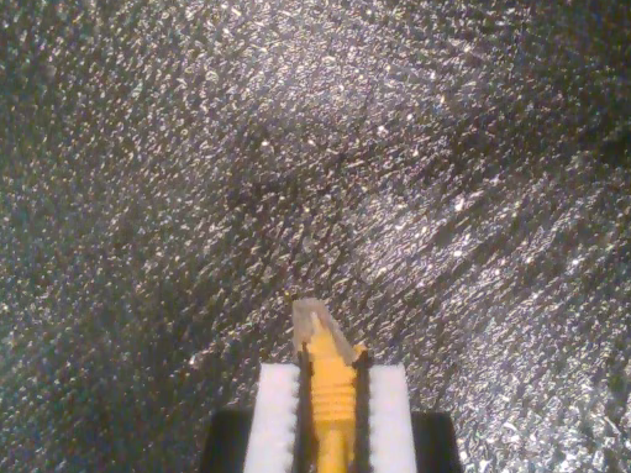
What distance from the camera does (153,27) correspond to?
1.049ft

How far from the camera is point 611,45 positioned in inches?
12.30

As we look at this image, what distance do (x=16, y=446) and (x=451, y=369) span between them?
185 millimetres

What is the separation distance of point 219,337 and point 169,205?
6.0cm

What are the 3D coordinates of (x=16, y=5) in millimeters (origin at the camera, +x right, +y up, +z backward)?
(-126, 97, -322)

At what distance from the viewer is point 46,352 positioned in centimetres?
32.3

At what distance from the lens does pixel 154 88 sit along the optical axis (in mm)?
320

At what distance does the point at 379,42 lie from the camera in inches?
12.49

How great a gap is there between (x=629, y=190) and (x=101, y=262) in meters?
0.223

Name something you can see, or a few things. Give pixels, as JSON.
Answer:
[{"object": "yellow-orange cable", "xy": [331, 421]}]

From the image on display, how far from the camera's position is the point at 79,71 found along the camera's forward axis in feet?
1.055

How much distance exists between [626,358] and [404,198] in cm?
11.4

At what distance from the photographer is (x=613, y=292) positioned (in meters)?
0.312

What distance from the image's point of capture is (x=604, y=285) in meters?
0.312

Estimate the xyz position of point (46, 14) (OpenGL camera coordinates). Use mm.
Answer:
(-113, 94, -321)
